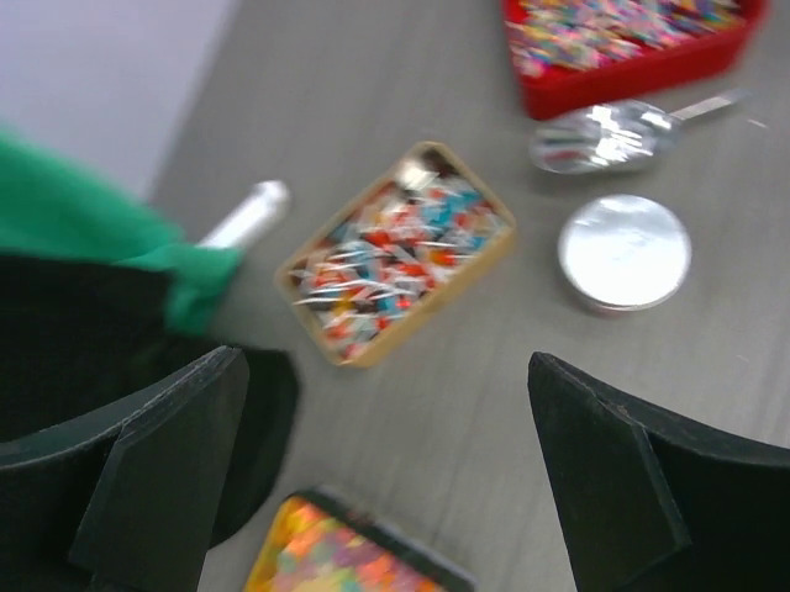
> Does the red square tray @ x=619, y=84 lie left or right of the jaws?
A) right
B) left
A
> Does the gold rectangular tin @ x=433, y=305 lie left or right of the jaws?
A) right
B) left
A
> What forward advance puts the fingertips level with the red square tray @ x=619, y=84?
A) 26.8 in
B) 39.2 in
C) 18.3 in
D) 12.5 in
D
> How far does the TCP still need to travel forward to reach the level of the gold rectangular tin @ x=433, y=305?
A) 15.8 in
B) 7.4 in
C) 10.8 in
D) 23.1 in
B
